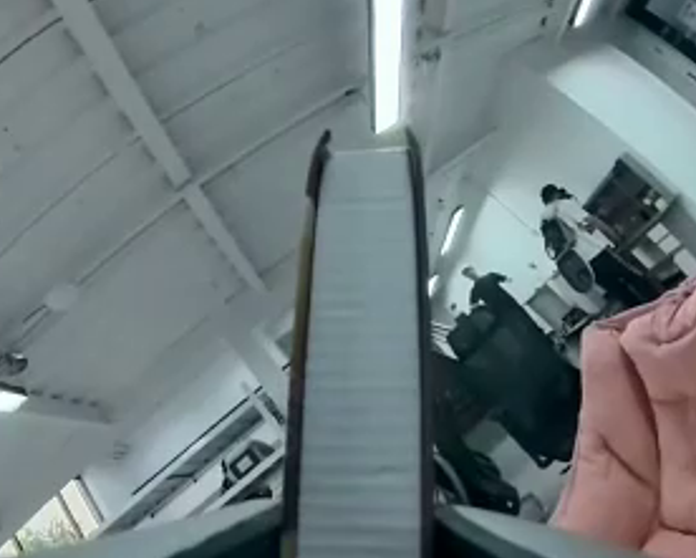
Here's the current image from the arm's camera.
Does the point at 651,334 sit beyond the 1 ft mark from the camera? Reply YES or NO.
YES
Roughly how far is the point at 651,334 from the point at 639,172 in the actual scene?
about 10.8 ft
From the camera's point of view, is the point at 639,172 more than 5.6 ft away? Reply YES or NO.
YES
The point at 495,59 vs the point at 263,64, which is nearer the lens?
the point at 263,64
